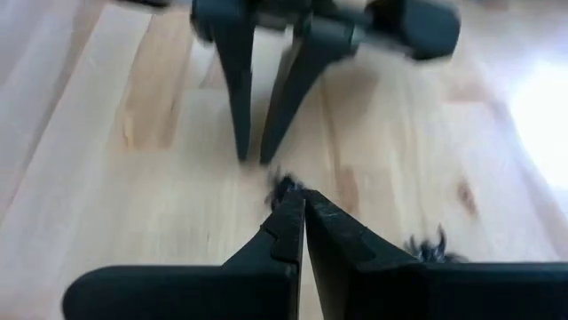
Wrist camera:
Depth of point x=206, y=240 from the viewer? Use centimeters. ~15.0 centimeters
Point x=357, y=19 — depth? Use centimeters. ~14.4 centimeters
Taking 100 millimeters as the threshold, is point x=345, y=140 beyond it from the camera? yes
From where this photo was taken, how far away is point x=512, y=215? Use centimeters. ~15.3 centimeters
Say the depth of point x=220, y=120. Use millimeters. ~188 millimeters
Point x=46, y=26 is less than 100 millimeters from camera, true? no
